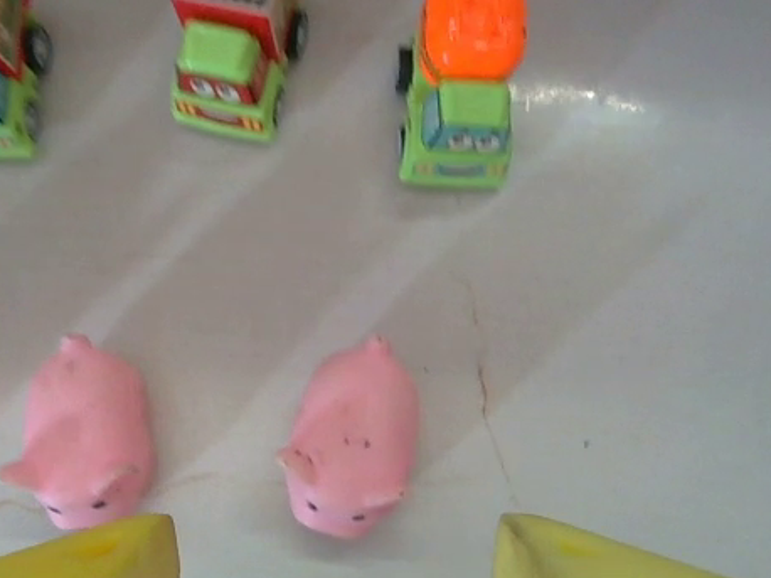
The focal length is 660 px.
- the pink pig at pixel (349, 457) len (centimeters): 4.6
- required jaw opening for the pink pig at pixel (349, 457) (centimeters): 3.0
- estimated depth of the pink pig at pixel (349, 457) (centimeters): 15.4
